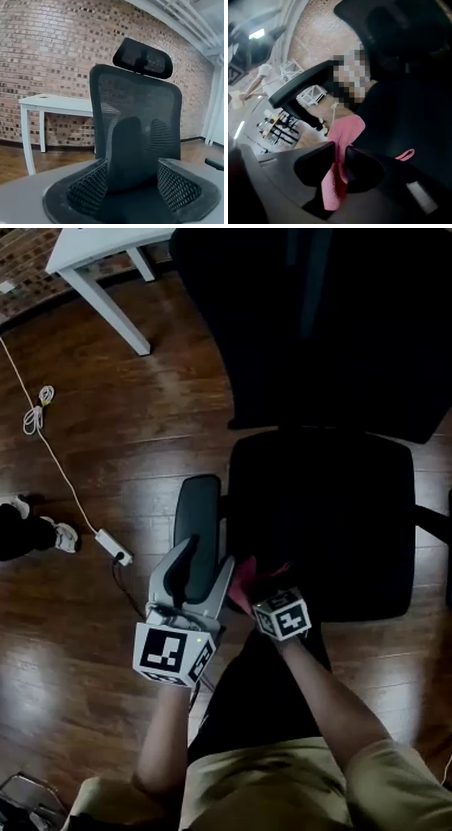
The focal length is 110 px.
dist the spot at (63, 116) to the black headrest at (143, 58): 1.15 m
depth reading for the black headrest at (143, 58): 0.50 m
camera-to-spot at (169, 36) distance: 1.47 m
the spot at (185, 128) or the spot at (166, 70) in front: The spot at (166, 70)
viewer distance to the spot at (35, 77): 1.12 m
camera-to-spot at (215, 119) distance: 1.92 m
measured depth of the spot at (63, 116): 1.30 m
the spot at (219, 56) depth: 1.49 m
